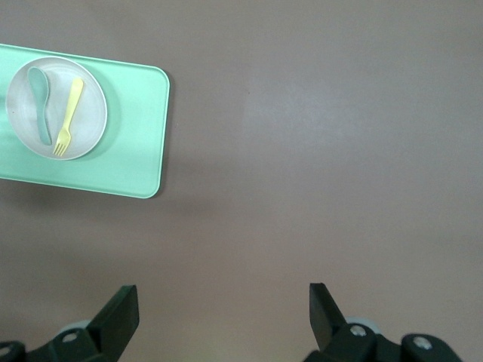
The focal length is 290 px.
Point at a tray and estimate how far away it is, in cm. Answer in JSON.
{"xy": [136, 127], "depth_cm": 59.2}
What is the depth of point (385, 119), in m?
0.58
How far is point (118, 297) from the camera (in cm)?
13.3
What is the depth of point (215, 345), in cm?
67.5
